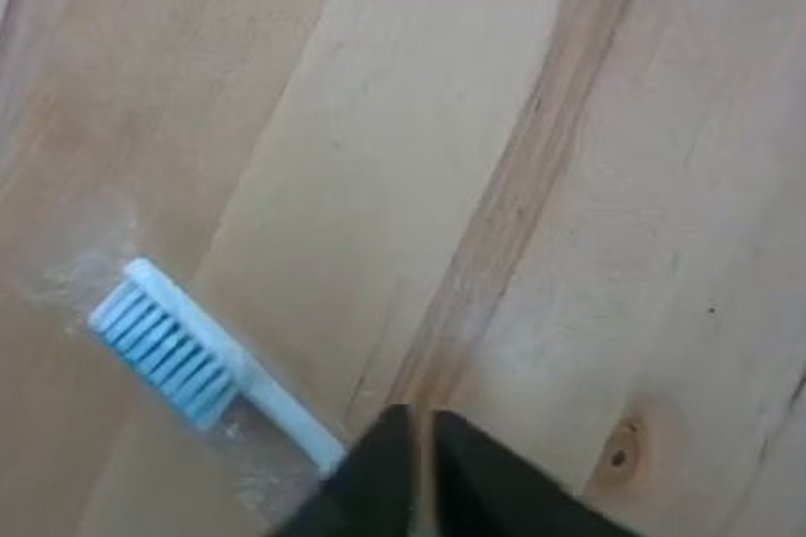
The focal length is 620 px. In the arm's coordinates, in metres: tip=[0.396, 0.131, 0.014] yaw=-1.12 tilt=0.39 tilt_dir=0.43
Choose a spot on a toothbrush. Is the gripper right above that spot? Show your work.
Toothbrush: pixel (200, 365)
Going straight down, the gripper lands at: (422, 433)
Gap right in the image ≈ -0.037 m
Gap up in the image ≈ 0.012 m
Image right, in the arm's axes = (cos(yaw), sin(yaw)) = (cos(-1.12), sin(-1.12)) = (0.436, -0.900)
Image up, in the arm's axes = (-sin(yaw), cos(yaw)) = (0.900, 0.436)
Move = gap right × image right + gap up × image up = -0.037 × (0.436, -0.900) + 0.012 × (0.900, 0.436) = (-0.005, 0.039) m
Target = tip + move = (0.396, 0.131) + (-0.005, 0.039) = (0.391, 0.170) m
Distance to move = √((-0.005)² + 0.039²) = 0.039 m
Lined up (within 0.02 m)? 0.039 ≥ 0.02, so no
